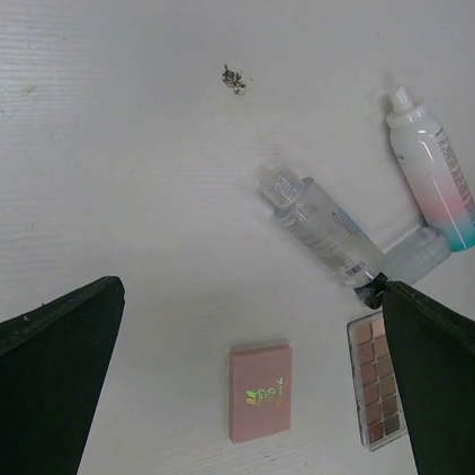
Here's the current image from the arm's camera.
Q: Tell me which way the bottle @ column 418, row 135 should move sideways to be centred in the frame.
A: Left.
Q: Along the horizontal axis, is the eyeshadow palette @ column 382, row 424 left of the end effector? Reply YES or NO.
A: NO.
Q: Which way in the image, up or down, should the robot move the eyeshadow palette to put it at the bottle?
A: Up.
